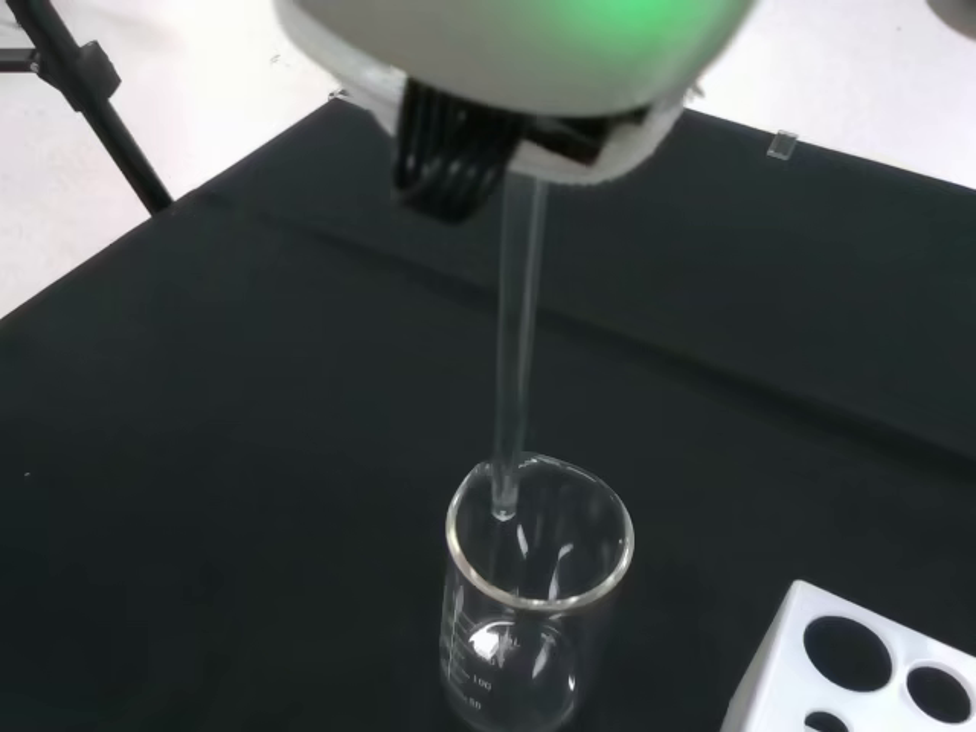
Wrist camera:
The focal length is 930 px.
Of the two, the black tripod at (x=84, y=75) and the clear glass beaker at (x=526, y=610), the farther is the black tripod.
